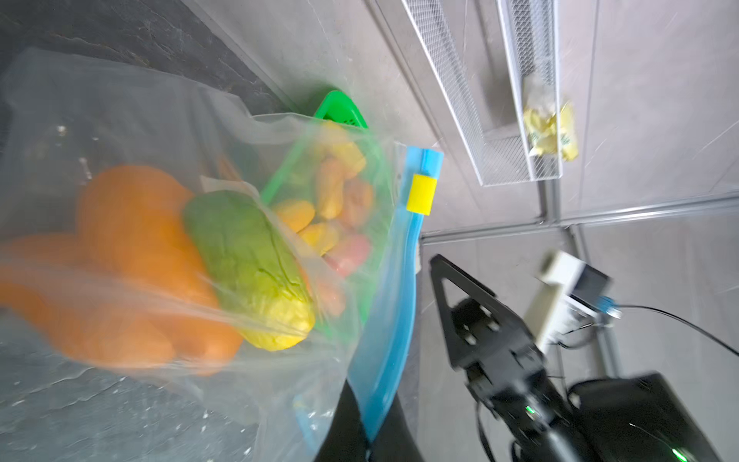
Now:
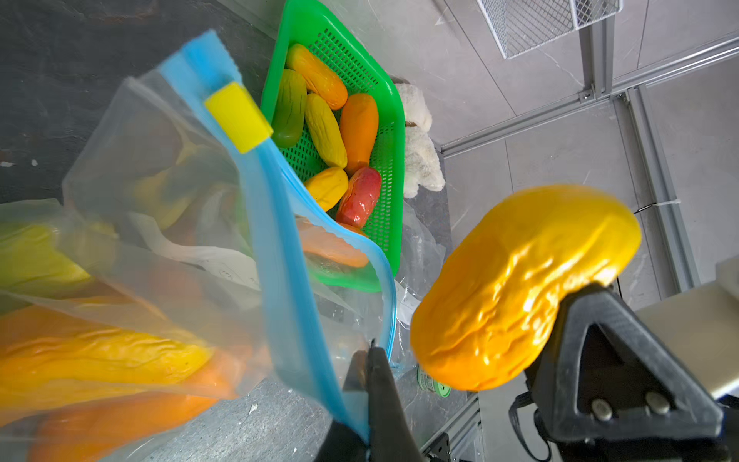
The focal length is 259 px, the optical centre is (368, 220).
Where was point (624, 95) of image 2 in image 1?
[569, 228]
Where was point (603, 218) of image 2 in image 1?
moved
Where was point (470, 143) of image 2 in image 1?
[447, 237]
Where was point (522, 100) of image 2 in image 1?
[492, 212]
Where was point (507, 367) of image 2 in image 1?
moved
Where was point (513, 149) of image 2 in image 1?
[482, 250]
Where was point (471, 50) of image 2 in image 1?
[457, 168]
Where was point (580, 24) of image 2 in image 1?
[536, 177]
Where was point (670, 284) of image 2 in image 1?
hidden
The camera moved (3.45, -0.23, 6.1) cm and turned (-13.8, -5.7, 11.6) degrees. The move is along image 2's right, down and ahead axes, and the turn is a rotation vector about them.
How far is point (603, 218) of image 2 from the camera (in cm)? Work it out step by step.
In image 1: it moved, so can't triangulate
Depth: about 10.0 cm
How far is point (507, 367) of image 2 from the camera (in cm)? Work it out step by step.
In image 1: it moved, so can't triangulate
Depth: about 10.7 cm
